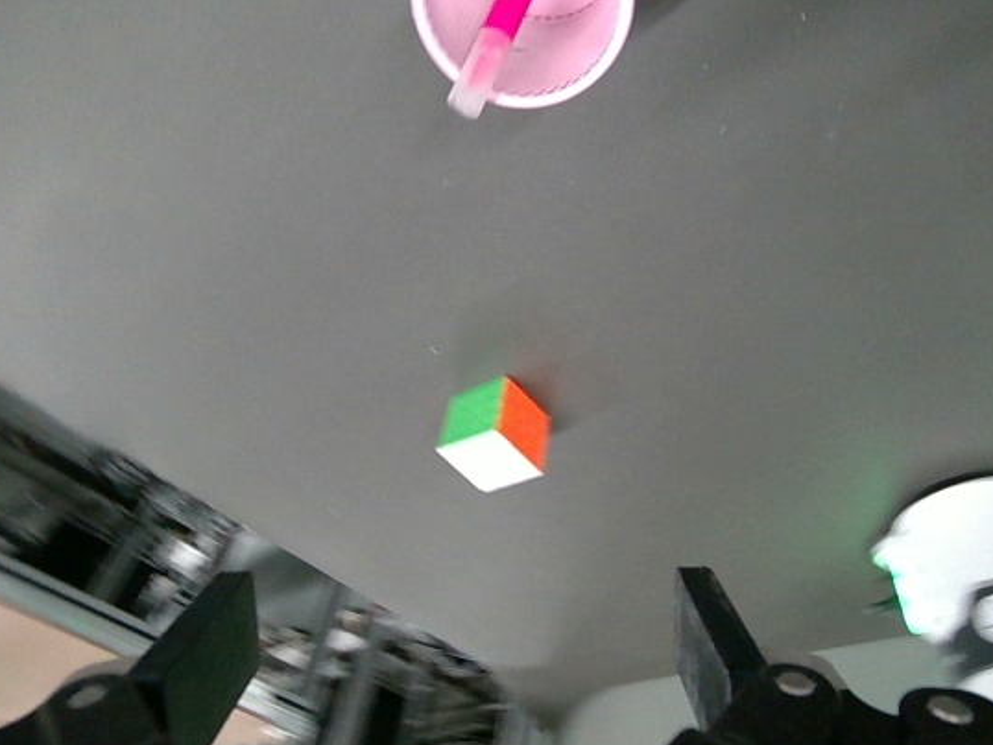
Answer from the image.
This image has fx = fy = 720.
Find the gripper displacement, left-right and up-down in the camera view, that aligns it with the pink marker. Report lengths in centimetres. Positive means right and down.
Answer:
0.2, -17.7
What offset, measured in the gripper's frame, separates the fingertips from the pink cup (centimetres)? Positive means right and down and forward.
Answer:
3.9, -20.0, 21.3
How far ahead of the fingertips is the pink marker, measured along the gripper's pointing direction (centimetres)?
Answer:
15.4
